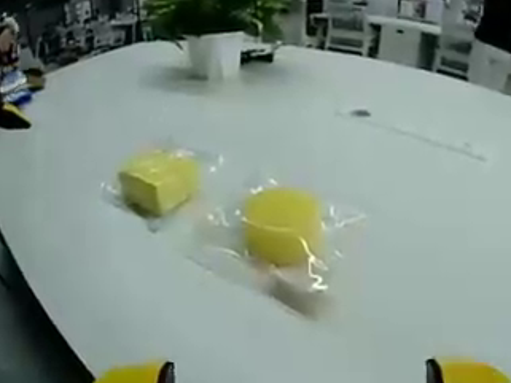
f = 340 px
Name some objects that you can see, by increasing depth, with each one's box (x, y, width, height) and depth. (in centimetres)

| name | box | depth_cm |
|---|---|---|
| yellow round sponge | [244, 188, 78, 79] | 29.2 |
| clear plastic bag | [191, 178, 174, 138] | 32.8 |
| yellow square sponge | [118, 151, 81, 65] | 34.1 |
| clear plastic bag | [100, 141, 124, 91] | 45.7 |
| white desk | [368, 14, 73, 23] | 266.9 |
| white chair | [433, 19, 41, 60] | 267.2 |
| white chair | [325, 2, 46, 54] | 296.4 |

